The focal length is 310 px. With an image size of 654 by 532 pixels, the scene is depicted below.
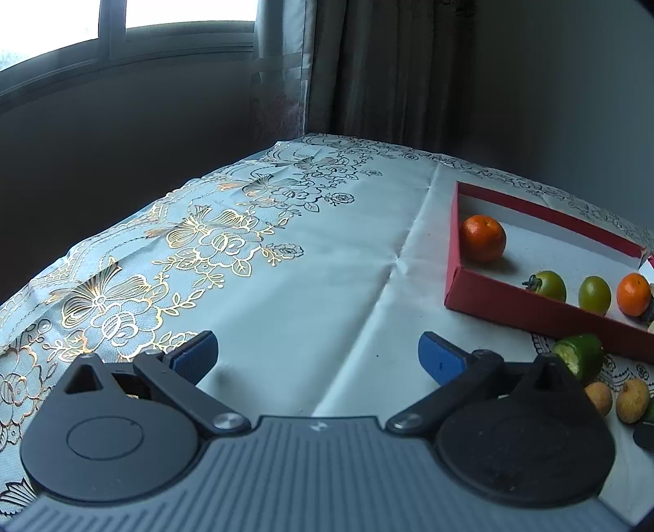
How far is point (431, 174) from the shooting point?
0.44 meters

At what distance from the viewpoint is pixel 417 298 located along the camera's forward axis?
0.680 feet

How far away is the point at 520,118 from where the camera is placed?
3.001 ft

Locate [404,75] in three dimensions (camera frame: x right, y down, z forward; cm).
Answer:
(24.5, -52.8, 73.7)

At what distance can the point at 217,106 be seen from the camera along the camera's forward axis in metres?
0.67

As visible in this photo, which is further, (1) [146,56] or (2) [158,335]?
(1) [146,56]

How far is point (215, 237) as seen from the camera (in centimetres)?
26.2

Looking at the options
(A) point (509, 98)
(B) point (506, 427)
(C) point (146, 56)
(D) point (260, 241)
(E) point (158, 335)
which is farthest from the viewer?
(A) point (509, 98)

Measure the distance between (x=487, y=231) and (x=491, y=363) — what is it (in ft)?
0.57

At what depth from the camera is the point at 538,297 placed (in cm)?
15.7

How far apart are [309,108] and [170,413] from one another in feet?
2.25

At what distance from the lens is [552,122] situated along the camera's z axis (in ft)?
2.69

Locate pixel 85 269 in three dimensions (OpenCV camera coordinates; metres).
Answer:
(-0.203, 0.008, 0.208)

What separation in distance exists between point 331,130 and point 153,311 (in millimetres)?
649

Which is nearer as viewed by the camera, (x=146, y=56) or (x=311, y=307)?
(x=311, y=307)

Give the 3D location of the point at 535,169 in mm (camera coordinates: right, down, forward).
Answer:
(862, -359, 951)

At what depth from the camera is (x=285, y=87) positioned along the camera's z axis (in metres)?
0.63

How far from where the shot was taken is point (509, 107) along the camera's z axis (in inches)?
36.57

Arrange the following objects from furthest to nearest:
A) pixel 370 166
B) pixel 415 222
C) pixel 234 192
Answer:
pixel 370 166 → pixel 234 192 → pixel 415 222

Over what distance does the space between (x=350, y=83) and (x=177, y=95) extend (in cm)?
41.5

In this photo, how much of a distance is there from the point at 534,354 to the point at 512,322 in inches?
1.13

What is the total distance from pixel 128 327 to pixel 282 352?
4.02 inches

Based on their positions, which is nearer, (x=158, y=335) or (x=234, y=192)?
(x=158, y=335)
